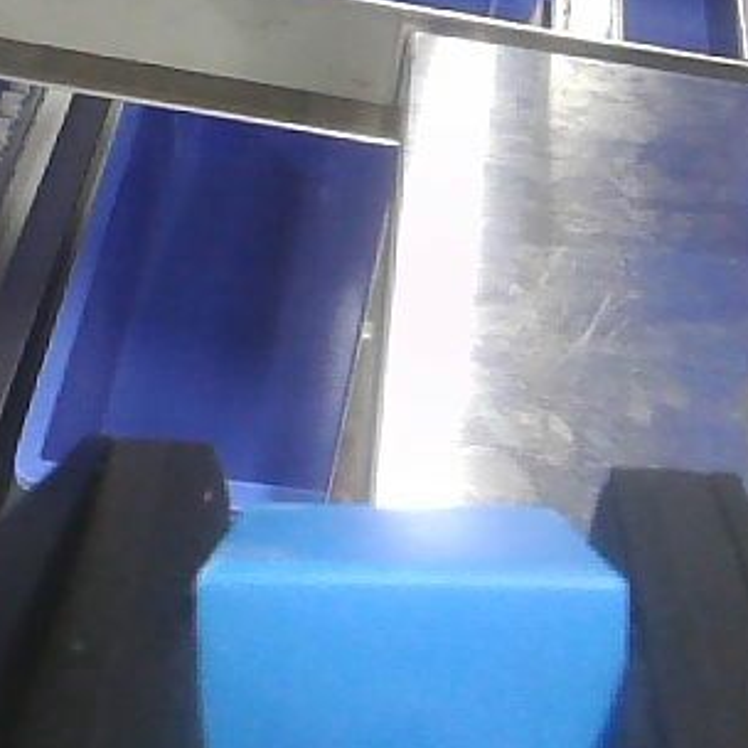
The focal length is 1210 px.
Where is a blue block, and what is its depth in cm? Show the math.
Position in the image: (412, 729)
Opposite edges: (205, 712), (608, 722)
Size in the image = sqrt((608 - 205)^2 + (722 - 712)^2) = 403 px
Physical size: about 3.1 cm
Distance = focal length * physical size / size in the image = 1210 * 3.1 / 403 = 9.3 cm
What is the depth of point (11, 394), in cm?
113.4
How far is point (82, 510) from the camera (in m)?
0.103
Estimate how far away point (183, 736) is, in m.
0.084
